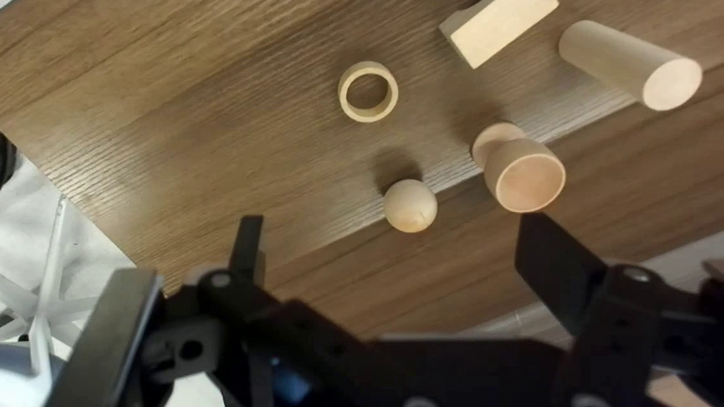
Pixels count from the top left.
Operator: The wooden sphere or the tall cylinder, farther from camera? Reply in plain English.
Robot: The more distant is the wooden sphere.
